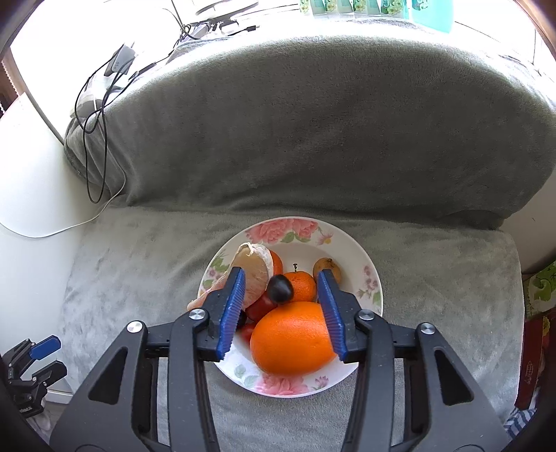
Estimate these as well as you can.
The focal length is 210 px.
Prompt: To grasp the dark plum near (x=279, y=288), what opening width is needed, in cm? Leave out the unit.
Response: 2

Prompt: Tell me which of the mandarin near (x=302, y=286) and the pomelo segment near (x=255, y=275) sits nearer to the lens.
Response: pomelo segment

